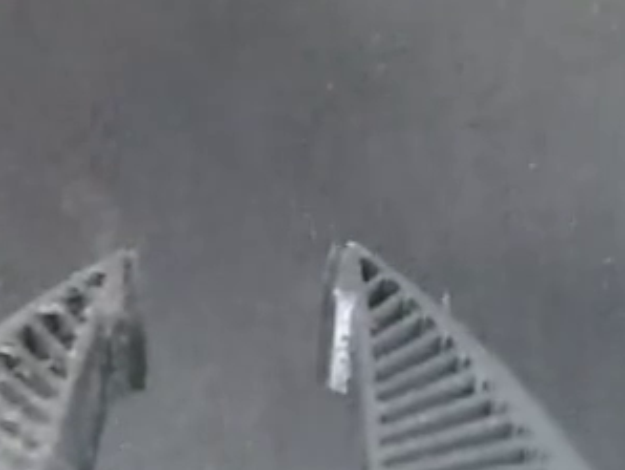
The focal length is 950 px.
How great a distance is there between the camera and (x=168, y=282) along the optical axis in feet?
0.663

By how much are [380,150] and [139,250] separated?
0.058 meters

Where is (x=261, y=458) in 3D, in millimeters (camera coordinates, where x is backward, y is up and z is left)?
(-194, -44, 10)

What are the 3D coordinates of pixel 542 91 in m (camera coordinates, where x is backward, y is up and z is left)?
(-0.221, 0.033, -0.052)

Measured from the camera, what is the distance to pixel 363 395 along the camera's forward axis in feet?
0.356

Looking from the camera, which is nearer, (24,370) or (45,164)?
(24,370)

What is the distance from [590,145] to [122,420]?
117mm

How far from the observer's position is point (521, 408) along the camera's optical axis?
0.347 ft

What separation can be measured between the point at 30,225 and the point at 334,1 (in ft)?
0.288

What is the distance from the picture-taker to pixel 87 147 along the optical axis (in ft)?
0.685

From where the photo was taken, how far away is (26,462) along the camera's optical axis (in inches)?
3.70

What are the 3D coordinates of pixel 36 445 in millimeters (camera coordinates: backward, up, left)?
(-96, -21, 28)

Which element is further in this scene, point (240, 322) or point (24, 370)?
point (240, 322)

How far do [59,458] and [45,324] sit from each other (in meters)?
0.022

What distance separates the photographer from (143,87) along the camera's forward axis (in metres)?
0.214

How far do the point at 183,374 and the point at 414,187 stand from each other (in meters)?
0.064

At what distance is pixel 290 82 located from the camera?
21.7cm

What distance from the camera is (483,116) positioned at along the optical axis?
0.715 feet

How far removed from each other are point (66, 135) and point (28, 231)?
24 millimetres

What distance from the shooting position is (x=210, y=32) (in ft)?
0.718
